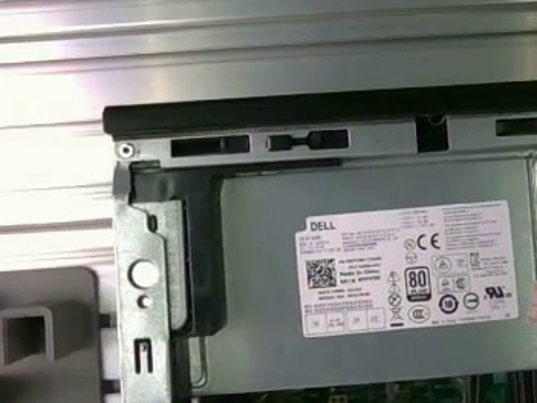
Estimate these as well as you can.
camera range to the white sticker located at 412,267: 216 mm
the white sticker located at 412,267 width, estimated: 41 mm
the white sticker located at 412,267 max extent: 77 mm
